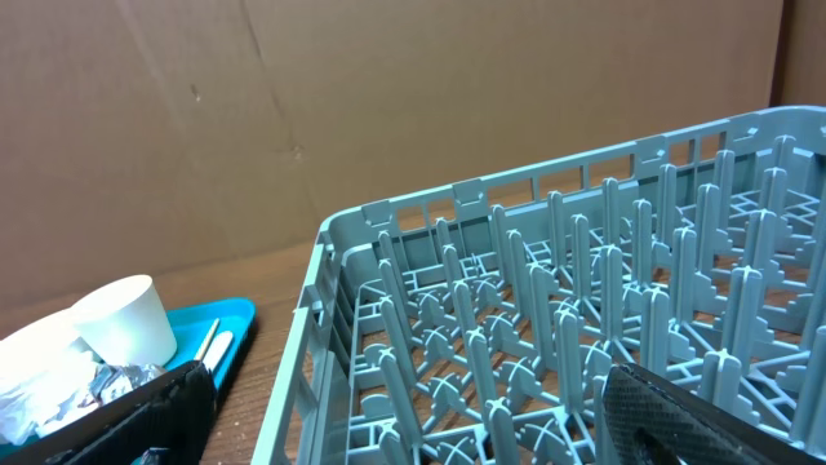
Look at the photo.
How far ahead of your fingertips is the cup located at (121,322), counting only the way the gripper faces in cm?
I'd say 24.6 cm.
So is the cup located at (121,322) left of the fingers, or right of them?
Easy: left.
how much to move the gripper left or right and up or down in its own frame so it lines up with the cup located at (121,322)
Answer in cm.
Move 27.2 cm left and 16.9 cm down.
